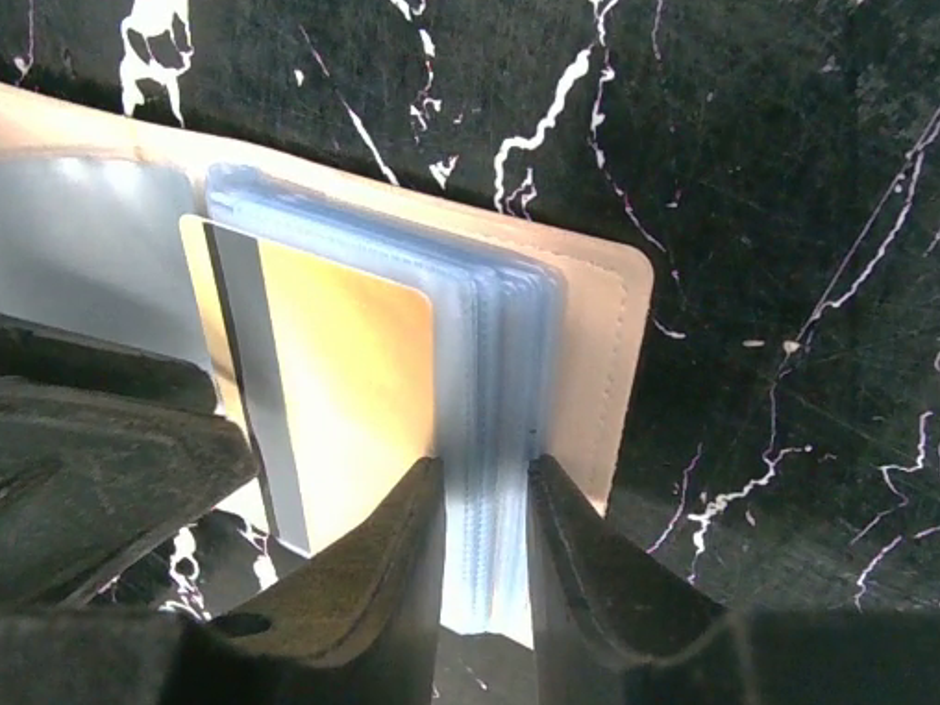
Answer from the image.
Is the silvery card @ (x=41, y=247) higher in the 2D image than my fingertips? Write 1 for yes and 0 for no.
1.
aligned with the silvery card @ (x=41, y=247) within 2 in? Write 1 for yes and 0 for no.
0
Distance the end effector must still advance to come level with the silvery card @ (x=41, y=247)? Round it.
4 cm ahead.
